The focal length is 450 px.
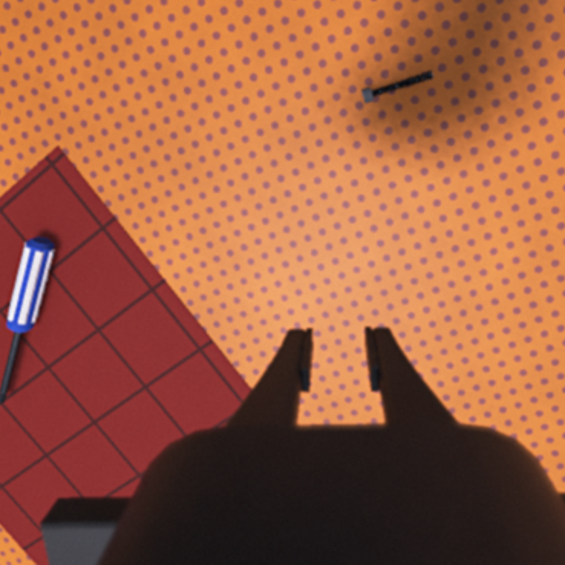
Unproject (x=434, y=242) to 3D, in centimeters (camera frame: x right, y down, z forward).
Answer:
(10.3, -2.7, 29.8)

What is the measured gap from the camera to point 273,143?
29.9 centimetres

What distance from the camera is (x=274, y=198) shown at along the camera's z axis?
31.1cm

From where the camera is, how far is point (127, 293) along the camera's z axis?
35.6 cm

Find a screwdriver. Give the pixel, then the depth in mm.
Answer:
(26, 299), 353 mm

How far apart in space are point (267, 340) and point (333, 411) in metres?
0.073

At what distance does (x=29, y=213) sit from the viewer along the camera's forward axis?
13.84 inches

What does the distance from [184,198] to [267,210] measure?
6.0cm

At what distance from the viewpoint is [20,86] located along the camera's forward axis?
1.060ft

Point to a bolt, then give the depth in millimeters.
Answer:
(394, 86), 266 millimeters

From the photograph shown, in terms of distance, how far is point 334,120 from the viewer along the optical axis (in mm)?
286

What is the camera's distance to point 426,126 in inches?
10.86

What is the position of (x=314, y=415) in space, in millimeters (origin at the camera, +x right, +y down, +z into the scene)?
(26, 100, 358)

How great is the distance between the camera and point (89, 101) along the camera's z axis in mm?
316
